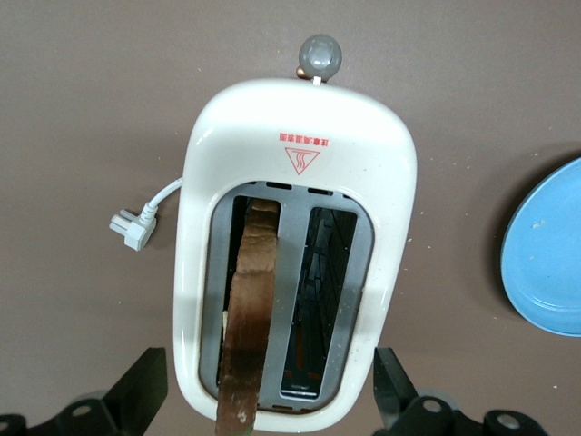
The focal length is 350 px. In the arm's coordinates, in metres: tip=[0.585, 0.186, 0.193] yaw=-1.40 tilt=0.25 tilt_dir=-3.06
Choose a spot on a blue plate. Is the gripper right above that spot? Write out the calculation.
Blue plate: pixel (541, 245)
Where the gripper would land: (277, 303)
Gap right in the picture ~ 0.257 m
Gap up in the picture ~ -0.032 m (measured in the arm's xy plane; from this camera angle, the point appears above the landing spot)
Picture right, in the arm's axes = (cos(yaw), sin(yaw)) = (cos(-1.40), sin(-1.40)) = (0.170, -0.985)
Picture up, in the arm's axes = (-sin(yaw), cos(yaw)) = (0.985, 0.170)
Move = gap right * picture right + gap up * picture up = 0.257 * (0.170, -0.985) + (-0.032) * (0.985, 0.170) = (0.012, -0.259) m
New position = tip + move = (0.585, 0.186) + (0.012, -0.259) = (0.597, -0.073) m
Distance to move = sqrt(0.012**2 + (-0.259)**2) = 0.259 m
Lined up (within 0.02 m)? 0.259 >= 0.02, so no
